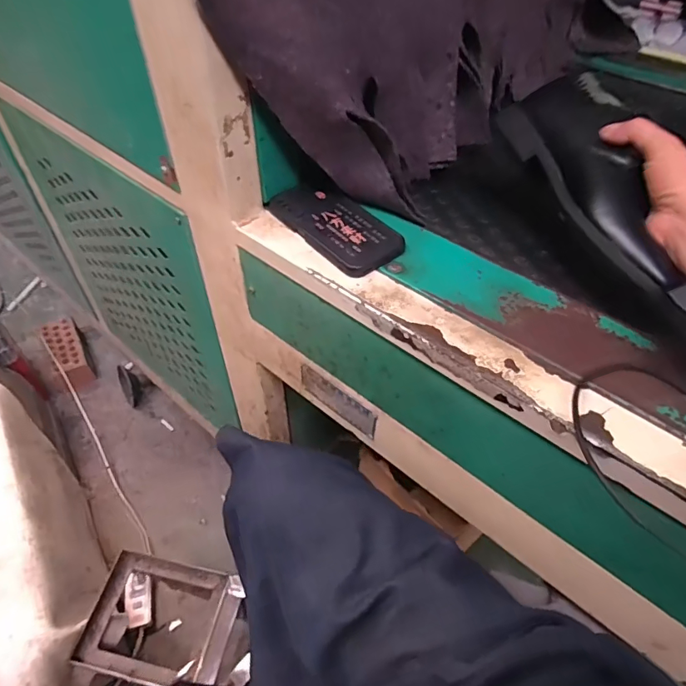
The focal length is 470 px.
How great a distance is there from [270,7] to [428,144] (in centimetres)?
27.8

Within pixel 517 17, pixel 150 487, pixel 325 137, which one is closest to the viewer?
pixel 325 137

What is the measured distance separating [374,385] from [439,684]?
0.931ft

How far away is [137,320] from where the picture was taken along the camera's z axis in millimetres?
1096

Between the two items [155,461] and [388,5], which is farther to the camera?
[155,461]

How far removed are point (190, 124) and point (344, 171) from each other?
0.167 m

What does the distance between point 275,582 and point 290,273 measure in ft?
1.096

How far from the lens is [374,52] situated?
21.25 inches

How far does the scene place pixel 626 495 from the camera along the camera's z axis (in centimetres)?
38.2

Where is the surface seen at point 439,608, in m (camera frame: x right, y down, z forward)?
(0.089, 0.245, 0.438)

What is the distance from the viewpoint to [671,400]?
397 mm

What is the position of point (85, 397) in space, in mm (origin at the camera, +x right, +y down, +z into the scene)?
(-774, 164, 1423)

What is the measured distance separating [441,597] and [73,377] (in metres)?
1.353

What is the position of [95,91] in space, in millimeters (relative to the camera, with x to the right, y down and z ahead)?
(-317, -322, 607)

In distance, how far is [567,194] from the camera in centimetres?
46.3

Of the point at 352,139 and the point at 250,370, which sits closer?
the point at 352,139

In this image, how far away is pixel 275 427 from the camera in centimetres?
92.7

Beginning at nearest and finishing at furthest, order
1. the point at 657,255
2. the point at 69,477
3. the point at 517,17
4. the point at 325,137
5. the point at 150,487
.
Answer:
the point at 657,255 < the point at 325,137 < the point at 517,17 < the point at 69,477 < the point at 150,487

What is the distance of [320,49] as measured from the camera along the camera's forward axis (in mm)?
462

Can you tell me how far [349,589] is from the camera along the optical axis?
0.475 m

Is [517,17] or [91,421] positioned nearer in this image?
[517,17]

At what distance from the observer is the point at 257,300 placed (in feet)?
2.036

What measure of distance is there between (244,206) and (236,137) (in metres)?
0.080
